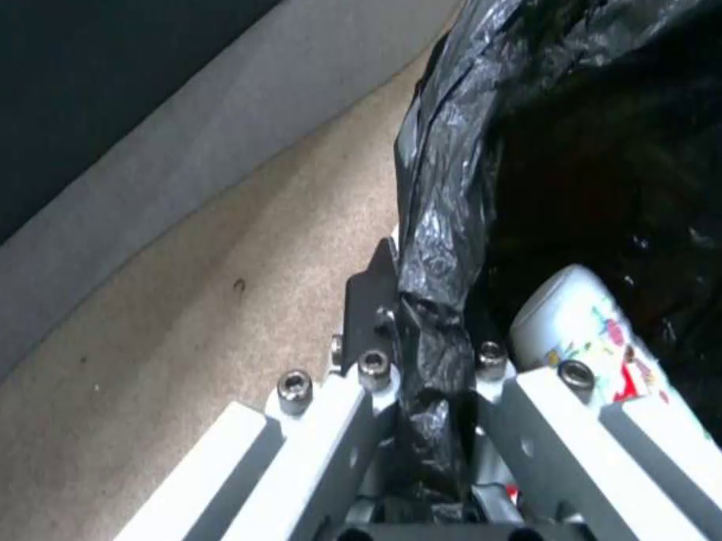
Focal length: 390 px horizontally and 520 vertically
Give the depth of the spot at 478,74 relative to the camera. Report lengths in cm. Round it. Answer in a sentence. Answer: Seen from the camera, the spot at 478,74 lies at a depth of 12 centimetres.
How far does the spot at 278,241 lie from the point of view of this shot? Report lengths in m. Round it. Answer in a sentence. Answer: The depth of the spot at 278,241 is 0.52 metres.
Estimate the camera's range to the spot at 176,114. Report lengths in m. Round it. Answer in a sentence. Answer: From the lens, the spot at 176,114 is about 0.42 metres away.
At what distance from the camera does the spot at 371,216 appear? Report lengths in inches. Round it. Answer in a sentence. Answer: The spot at 371,216 sits 21 inches from the camera.
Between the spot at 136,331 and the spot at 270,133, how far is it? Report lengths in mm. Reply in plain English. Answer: Straight-line distance, the spot at 270,133 to the spot at 136,331: 262 millimetres.
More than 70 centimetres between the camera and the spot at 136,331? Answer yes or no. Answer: No
